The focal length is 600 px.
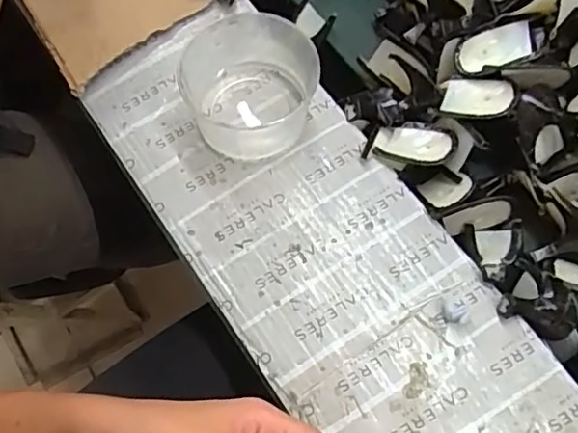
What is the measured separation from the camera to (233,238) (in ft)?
1.72

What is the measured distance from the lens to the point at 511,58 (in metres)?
0.54

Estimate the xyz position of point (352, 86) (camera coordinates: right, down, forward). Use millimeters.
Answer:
(61, -125, 616)

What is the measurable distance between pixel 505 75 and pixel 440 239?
14.9 centimetres

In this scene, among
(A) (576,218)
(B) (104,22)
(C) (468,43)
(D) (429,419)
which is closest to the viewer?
(D) (429,419)

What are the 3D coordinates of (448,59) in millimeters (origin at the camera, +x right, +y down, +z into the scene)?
(142, -139, 577)

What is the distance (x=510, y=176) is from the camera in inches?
21.55

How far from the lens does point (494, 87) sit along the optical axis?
0.54m

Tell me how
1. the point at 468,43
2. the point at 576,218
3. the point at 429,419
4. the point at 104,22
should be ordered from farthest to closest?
the point at 104,22 > the point at 468,43 > the point at 576,218 > the point at 429,419

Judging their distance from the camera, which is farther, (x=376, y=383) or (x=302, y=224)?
(x=302, y=224)

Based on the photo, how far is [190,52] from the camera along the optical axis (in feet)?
1.83

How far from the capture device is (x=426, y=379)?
1.541 ft

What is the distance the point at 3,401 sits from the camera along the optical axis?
35.4cm

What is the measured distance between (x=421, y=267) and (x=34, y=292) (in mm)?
779

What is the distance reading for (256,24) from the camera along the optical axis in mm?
563

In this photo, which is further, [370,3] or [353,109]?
[370,3]

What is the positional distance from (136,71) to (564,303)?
442mm

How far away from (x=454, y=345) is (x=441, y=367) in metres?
0.02

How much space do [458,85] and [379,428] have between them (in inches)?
12.04

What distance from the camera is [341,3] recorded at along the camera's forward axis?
663mm

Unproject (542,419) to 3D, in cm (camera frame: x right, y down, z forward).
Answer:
(19.3, 15.6, 45.9)

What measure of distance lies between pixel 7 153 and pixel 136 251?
8.37 inches

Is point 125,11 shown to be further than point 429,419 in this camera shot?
Yes
